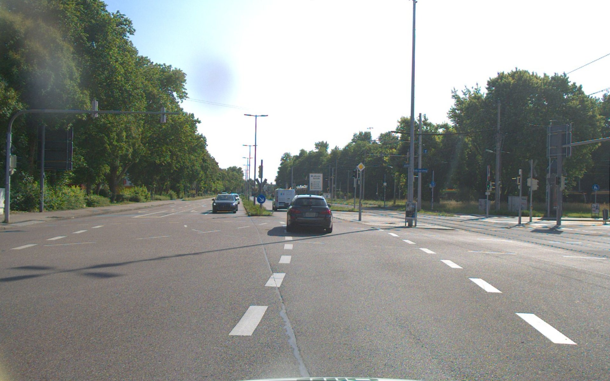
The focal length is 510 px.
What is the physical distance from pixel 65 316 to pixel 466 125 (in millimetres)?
73831

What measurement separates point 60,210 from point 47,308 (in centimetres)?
3450

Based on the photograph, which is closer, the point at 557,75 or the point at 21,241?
the point at 21,241

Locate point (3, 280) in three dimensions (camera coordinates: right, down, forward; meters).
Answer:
(-5.51, 1.59, 9.23)

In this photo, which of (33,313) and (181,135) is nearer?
(33,313)

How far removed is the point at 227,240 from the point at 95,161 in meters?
38.0

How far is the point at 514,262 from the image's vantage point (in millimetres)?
13128

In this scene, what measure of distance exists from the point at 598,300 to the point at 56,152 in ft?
110

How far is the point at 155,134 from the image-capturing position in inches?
2777

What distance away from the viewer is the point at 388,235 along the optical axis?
20982mm

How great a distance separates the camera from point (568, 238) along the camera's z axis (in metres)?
23.6

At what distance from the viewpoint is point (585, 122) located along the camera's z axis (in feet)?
227

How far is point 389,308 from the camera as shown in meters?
7.14

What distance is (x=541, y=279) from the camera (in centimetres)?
1041

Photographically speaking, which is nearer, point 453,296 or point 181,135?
point 453,296

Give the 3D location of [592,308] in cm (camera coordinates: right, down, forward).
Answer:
(420, 171, 765)

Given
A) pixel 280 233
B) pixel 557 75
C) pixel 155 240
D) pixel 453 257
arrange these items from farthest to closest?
pixel 557 75, pixel 280 233, pixel 155 240, pixel 453 257

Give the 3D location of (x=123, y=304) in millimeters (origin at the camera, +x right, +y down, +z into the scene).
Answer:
(-2630, 1566, 7220)

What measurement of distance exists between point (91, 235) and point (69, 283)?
36.7 ft

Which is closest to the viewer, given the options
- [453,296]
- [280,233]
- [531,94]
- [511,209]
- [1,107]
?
[453,296]

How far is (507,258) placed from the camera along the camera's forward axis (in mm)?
14033

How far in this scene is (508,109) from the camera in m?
68.9

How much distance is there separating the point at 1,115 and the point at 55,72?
4772mm
